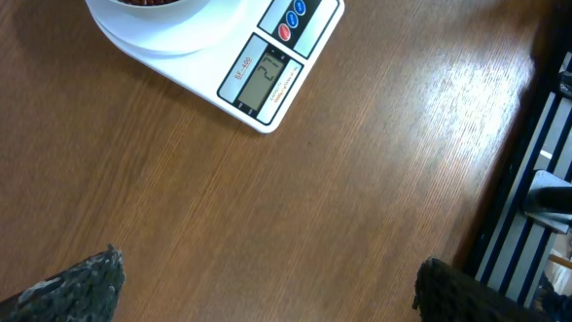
hand move to the bowl @ column 175, row 11: 7.3 centimeters left, then 6.9 centimeters up, then 18.7 centimeters forward
the scale @ column 236, row 50 lateral displacement from the fingertips: 3.4 centimeters left
the scale @ column 236, row 50 forward offset from fingertips along the approach axis: 22.7 centimeters
